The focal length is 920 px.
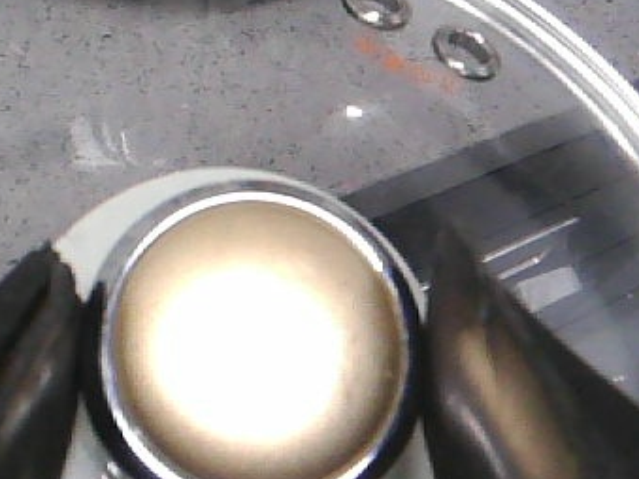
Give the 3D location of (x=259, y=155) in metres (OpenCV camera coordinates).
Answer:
(-0.023, -0.032, 0.351)

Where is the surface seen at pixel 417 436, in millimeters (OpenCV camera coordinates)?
(12, 24, 117)

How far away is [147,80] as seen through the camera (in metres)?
0.35

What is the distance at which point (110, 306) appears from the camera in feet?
0.36

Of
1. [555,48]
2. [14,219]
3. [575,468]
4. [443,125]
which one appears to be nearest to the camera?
[575,468]

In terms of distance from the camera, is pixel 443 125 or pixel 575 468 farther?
pixel 443 125

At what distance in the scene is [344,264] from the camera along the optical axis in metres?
0.12

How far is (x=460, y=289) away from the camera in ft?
0.36

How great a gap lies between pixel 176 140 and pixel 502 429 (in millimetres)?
266

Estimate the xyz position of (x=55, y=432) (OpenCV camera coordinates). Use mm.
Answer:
(-29, 21, 105)

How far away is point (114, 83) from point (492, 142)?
0.15m

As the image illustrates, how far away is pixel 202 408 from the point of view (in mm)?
109

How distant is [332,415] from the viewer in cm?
11.1

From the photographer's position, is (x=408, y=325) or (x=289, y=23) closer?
(x=408, y=325)

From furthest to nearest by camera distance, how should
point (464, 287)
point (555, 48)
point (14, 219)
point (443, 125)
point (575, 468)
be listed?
point (443, 125)
point (14, 219)
point (555, 48)
point (464, 287)
point (575, 468)

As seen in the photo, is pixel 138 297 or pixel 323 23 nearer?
pixel 138 297

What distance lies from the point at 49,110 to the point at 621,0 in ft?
0.83

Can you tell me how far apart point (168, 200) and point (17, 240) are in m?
0.21

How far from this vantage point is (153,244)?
114 mm

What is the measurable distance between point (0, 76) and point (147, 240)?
254 mm

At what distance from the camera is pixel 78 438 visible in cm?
11.5

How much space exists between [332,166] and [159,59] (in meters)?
0.08

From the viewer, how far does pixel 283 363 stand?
11.2 cm
